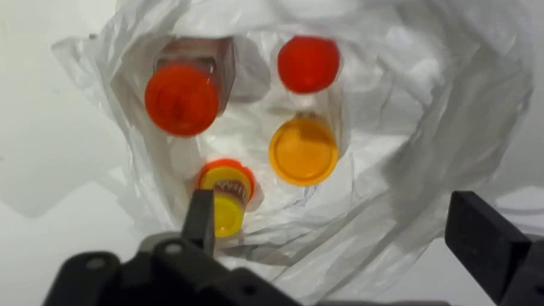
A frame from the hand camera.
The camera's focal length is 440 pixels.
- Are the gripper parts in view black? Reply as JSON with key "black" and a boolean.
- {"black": true}
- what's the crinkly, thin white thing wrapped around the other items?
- a plastic bag
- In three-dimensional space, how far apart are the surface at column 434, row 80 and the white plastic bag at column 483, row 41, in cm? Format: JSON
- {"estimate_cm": 8.2}
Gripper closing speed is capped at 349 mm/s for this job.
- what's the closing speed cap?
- 349 mm/s
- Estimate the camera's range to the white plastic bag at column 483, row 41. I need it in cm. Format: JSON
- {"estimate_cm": 26.3}
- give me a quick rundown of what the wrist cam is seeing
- An open white plastic bag sits on a white surface, seen from above. Inside are a few containers with red, orange and yellow tops or bodies. Black gripper parts show along the bottom and right edges.
